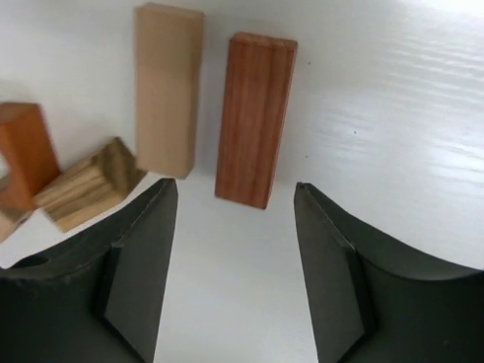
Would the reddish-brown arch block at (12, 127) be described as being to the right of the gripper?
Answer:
Nope.
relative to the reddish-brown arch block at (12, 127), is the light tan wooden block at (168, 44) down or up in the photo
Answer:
Up.
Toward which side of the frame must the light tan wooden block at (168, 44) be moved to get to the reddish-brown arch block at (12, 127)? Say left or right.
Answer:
Left.
